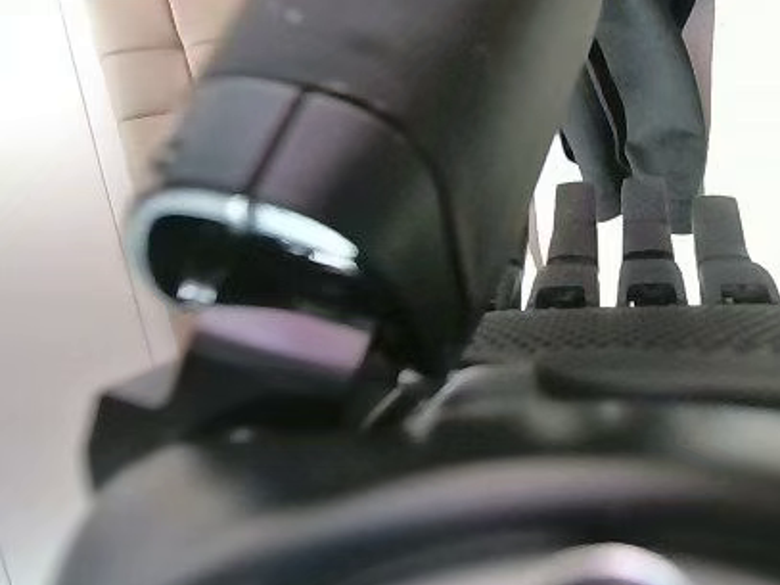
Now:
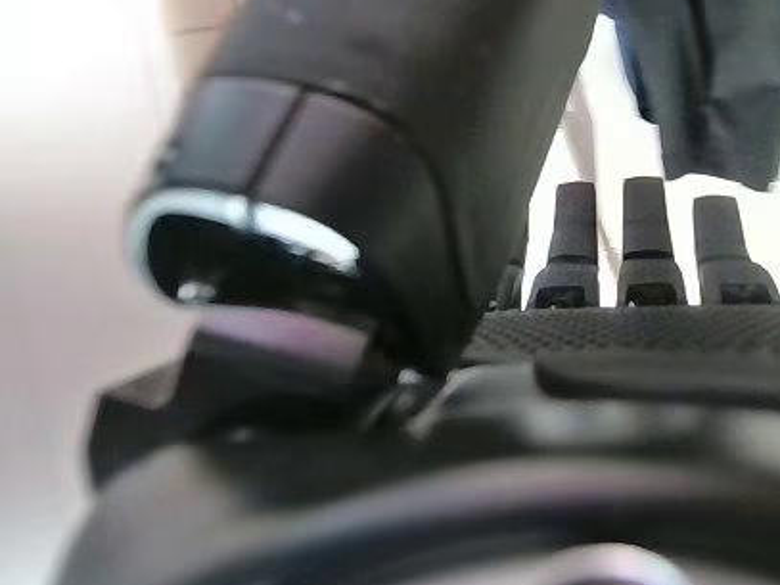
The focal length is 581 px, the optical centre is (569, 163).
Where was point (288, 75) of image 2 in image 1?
on the gripper
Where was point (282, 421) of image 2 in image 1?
on the gripper
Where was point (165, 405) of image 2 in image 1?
on the gripper
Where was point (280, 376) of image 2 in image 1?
on the gripper
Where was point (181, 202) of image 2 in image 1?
on the gripper
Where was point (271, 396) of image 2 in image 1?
on the gripper
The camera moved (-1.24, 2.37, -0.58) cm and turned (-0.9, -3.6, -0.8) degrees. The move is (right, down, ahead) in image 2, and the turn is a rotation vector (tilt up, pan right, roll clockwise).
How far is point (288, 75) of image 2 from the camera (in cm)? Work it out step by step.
Same point in image 1: it moves with the camera, so can't triangulate
Depth ≈ 5.2 cm
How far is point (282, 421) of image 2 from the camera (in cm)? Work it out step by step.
Same point in image 1: it moves with the camera, so can't triangulate
Depth ≈ 5.0 cm
